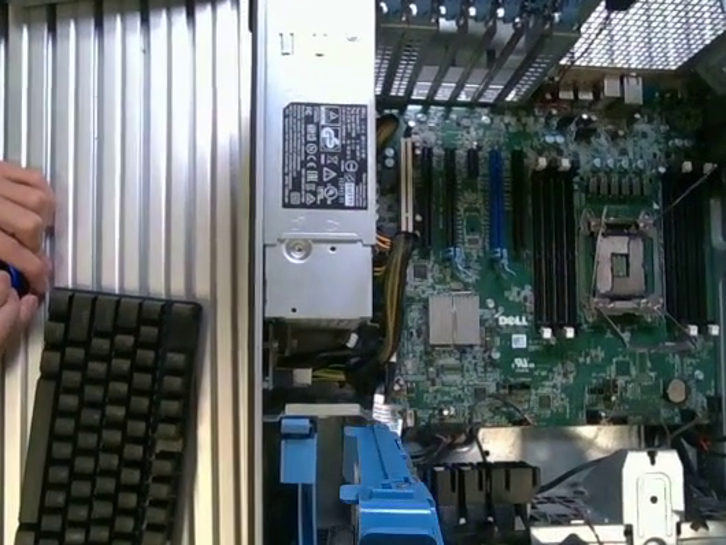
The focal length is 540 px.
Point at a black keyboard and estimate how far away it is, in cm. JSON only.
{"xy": [111, 418], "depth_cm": 43.3}
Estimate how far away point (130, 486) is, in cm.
43.4
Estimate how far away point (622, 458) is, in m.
0.398
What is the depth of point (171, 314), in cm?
44.7
